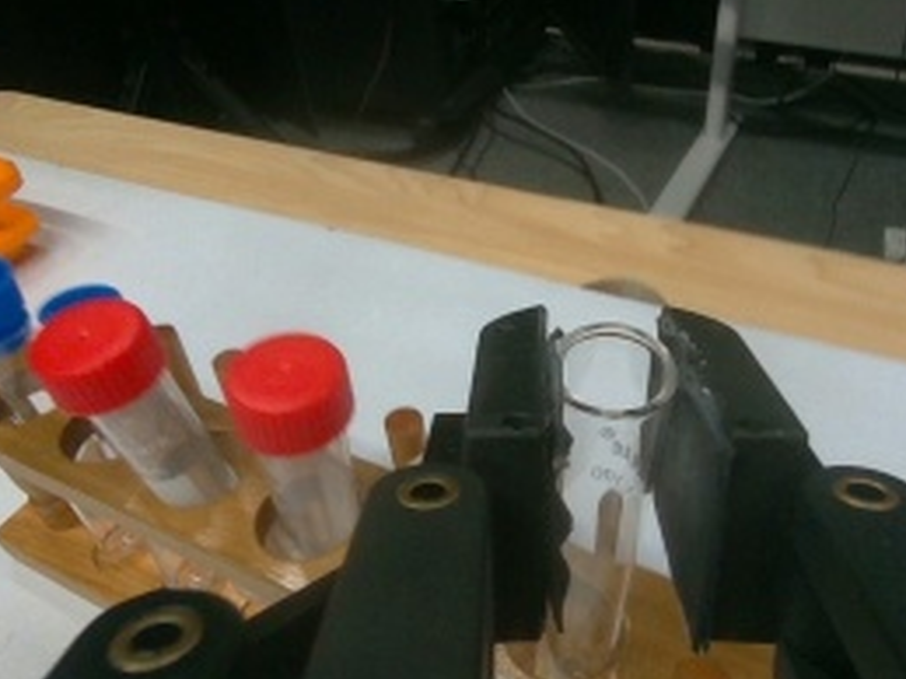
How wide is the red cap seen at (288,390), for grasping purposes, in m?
About 0.02 m
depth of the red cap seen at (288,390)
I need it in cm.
About 13 cm
